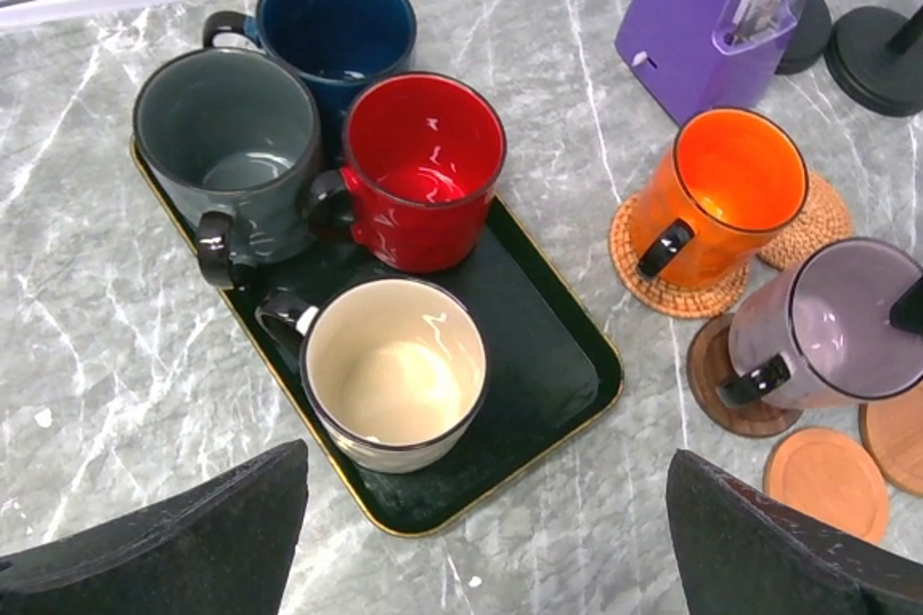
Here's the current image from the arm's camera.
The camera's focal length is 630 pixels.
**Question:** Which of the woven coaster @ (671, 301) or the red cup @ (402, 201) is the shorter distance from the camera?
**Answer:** The red cup

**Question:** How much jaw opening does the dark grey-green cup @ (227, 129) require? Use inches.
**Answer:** Around 3.3 inches

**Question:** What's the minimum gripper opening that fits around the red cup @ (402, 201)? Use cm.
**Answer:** Around 8.3 centimetres

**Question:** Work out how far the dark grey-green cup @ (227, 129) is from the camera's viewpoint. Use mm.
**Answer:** Around 373 millimetres

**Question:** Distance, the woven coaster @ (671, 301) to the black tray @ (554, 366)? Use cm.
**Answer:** Around 10.0 centimetres

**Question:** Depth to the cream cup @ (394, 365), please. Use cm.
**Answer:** Around 37.3 centimetres

